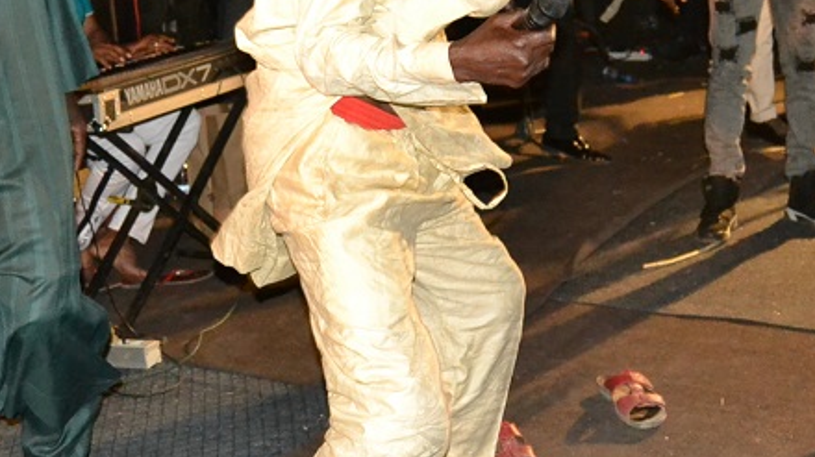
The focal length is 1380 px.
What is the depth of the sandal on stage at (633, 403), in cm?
400.4
